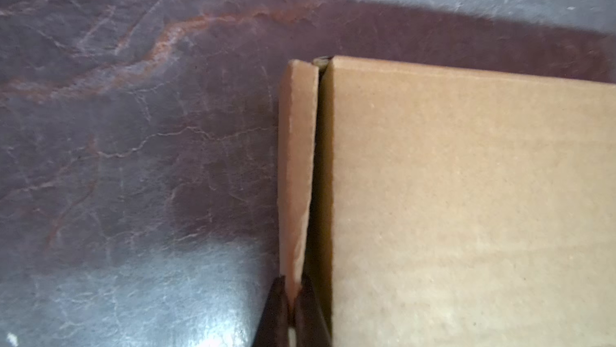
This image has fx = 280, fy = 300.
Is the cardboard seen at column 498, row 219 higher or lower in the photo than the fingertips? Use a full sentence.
In the photo, the cardboard seen at column 498, row 219 appears higher than the fingertips.

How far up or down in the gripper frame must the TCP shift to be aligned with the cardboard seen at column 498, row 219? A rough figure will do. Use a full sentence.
In end-effector coordinates, the vertical delta from the gripper's pointing axis to the cardboard seen at column 498, row 219 is 1 cm up.

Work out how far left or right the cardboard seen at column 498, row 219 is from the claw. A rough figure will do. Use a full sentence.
Measured left/right from the fingertips, the cardboard seen at column 498, row 219 sits 8 cm right.

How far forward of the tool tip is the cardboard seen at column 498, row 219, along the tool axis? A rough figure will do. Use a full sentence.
The fingertips would come level with the cardboard seen at column 498, row 219 after a forward move of 2 cm.

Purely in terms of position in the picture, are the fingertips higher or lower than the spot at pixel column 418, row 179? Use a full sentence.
The fingertips are lower in the picture.

